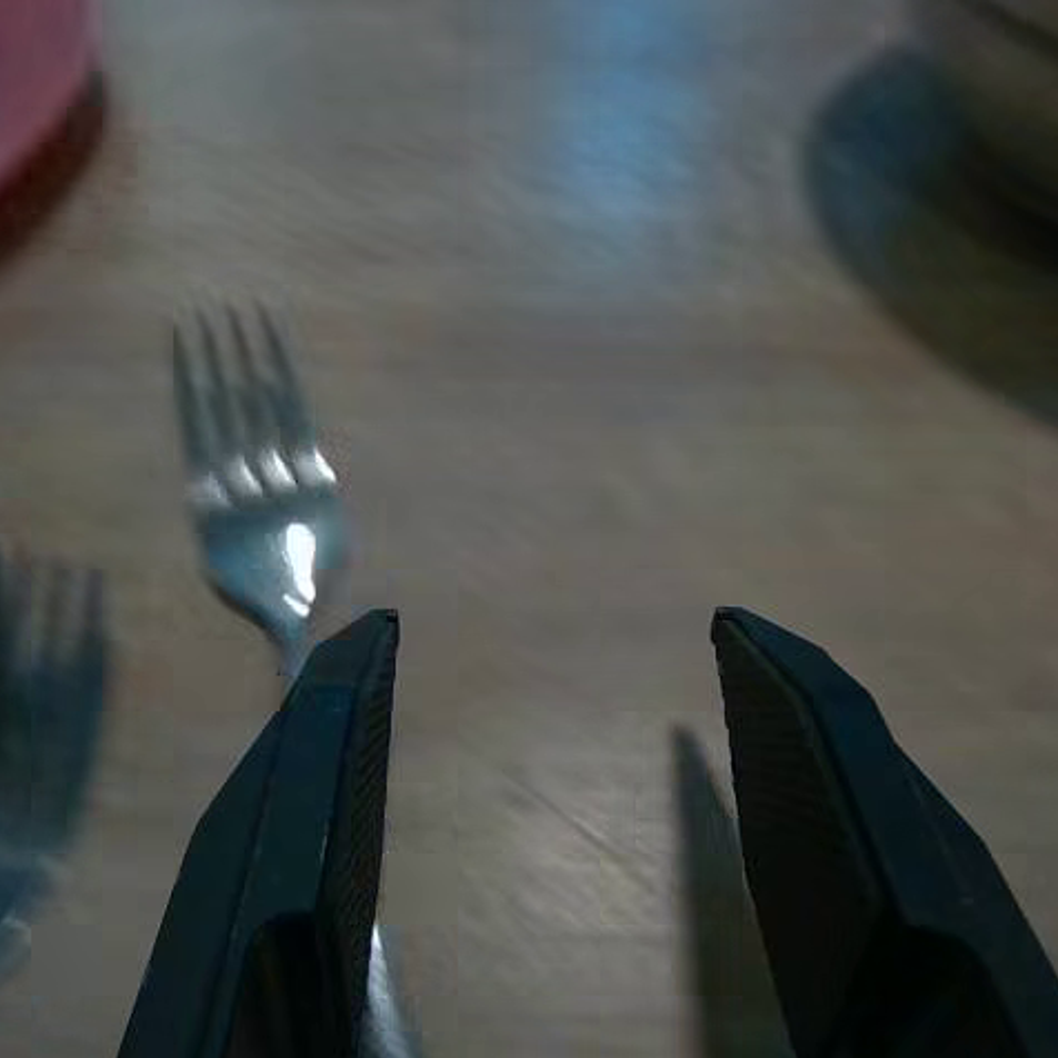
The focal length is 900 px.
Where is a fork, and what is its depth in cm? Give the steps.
Position in the image: (254, 492)
Opposite edges: (190, 505), (333, 473)
Apparent size = √((333 - 190)² + (505 - 473)²) = 147 px
Actual size ≈ 2.3 cm
Distance = focal length × actual size / apparent size = 900 × 2.3 / 147 = 14.1 cm
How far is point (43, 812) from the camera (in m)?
0.11
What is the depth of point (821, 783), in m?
0.07
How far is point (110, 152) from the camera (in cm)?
19.9
